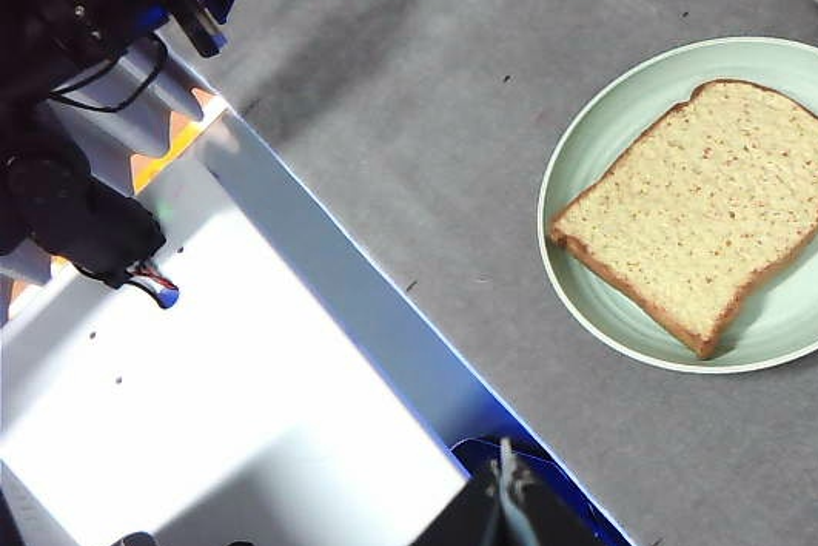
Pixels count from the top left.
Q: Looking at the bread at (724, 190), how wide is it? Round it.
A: Around 6 in, I'd say.
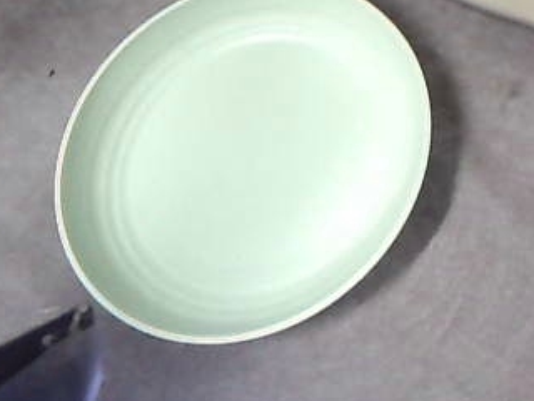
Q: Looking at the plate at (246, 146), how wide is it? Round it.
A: Around 8 in, I'd say.
